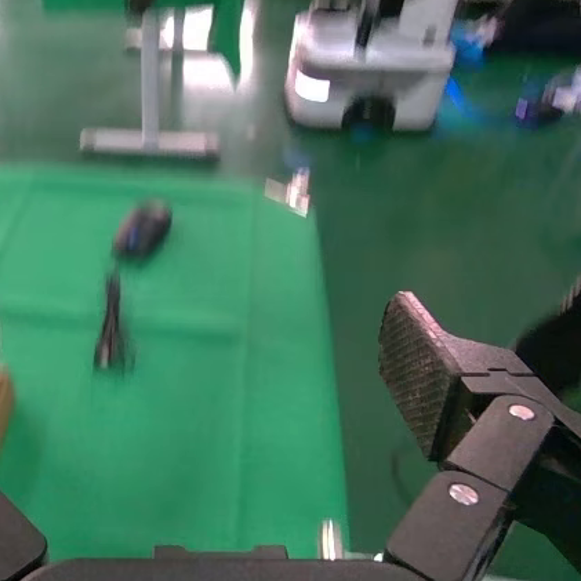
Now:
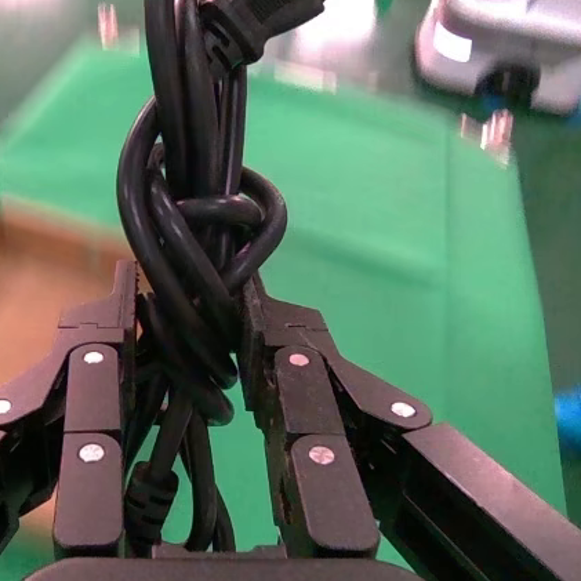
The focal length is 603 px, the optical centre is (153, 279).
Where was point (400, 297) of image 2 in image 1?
[208, 358]
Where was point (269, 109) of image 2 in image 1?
[95, 210]
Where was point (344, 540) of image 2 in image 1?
on the gripper
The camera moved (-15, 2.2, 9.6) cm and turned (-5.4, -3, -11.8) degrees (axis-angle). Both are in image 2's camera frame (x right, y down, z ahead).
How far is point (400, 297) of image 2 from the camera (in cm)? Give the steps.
Same point in image 1: (208, 358)
Lens distortion: small
With the camera's turn undone = (208, 358) rotated by (5.4, 3, 11.8) degrees = (228, 314)
Parallax in x = 228 - 400 = -172 px
Pixels from centre = 228 - 153 = 75 px
Depth = (focal length * move right - pixels from centre * move ahead) / parallax = (603 * (-15) - 75 * 9.6) / (-172) = (-9045 - 720) / (-172) = -9765 / (-172) = 56.8 cm
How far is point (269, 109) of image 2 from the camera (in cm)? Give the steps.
Same point in image 1: (95, 210)
Lens distortion: small
With the camera's turn undone = (95, 210) rotated by (5.4, 3, 11.8) degrees = (147, 145)
Parallax in x = 147 - 269 = -122 px
Pixels from centre = 147 - 153 = -6 px
Depth = (focal length * move right - pixels from centre * move ahead) / parallax = (603 * (-15) - (-6) * 9.6) / (-122) = (-9045 - (-57.6)) / (-122) = -8987.4 / (-122) = 73.7 cm
